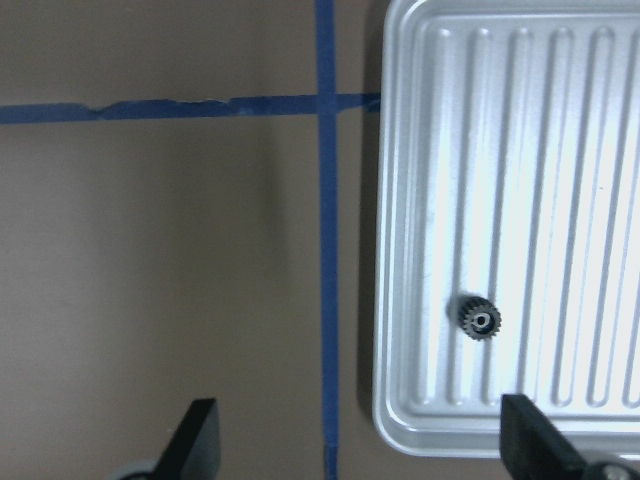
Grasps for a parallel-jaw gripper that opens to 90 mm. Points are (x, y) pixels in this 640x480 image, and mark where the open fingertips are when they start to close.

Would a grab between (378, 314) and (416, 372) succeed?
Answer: No

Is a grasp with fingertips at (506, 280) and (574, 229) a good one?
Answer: No

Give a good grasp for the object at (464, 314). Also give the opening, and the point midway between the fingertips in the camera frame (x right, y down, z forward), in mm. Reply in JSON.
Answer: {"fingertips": [[445, 338], [512, 293]], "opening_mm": 44, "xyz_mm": [86, 42, 256]}

